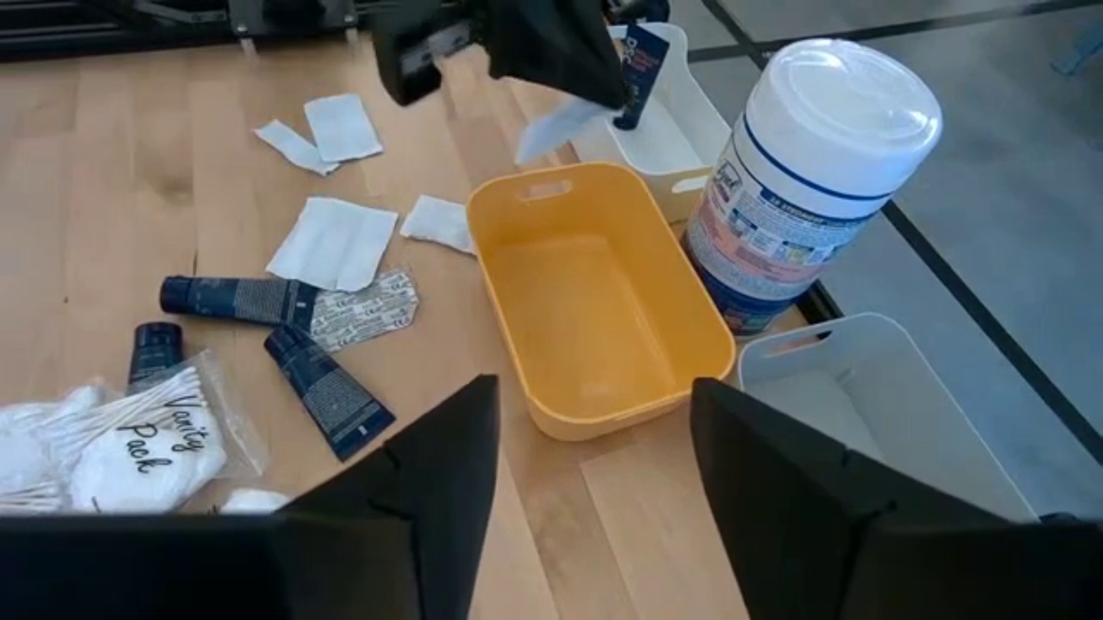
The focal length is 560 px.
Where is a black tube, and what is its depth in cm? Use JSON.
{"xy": [350, 415], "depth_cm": 38.9}
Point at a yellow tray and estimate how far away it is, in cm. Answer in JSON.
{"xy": [614, 329], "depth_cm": 45.9}
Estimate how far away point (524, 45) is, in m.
0.302
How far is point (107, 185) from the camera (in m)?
0.477
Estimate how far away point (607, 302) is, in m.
0.472
